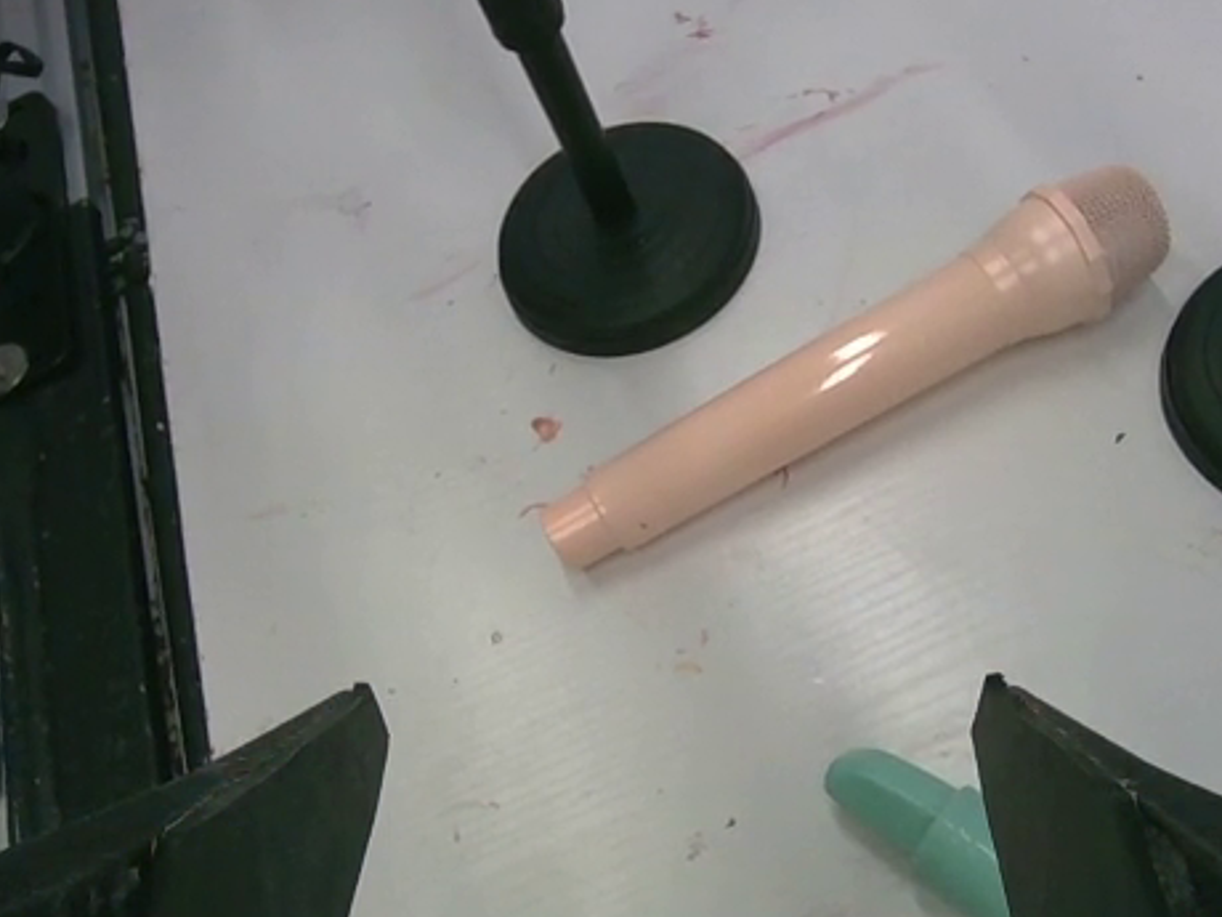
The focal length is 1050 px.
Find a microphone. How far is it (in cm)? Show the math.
Location: (1079, 240)
Endpoints: (543, 516), (1161, 207)
Apparent size = sqrt((1161 - 543)^2 + (516 - 207)^2) = 691 px
Physical size: about 23.1 cm
Distance = focal length * physical size / apparent size = 1050 * 23.1 / 691 = 35.1 cm
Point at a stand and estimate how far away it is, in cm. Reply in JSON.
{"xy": [633, 232], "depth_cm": 41.3}
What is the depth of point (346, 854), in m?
0.135
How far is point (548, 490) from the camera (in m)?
0.396
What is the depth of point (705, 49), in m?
0.468
